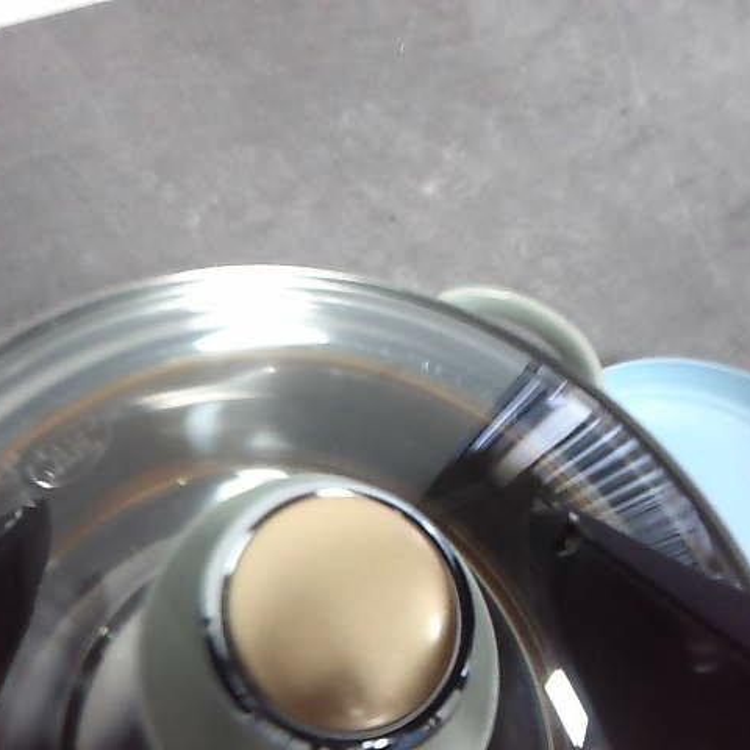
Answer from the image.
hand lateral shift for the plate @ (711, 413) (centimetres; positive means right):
22.0
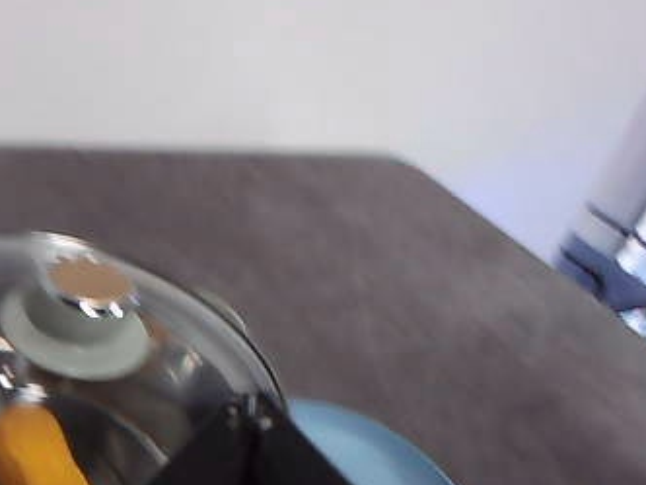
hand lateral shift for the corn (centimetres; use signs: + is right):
-10.4
